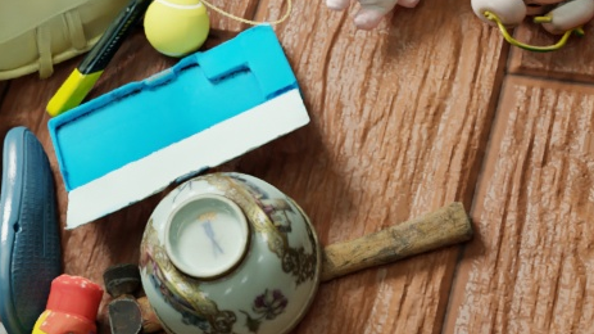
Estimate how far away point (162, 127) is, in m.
1.084
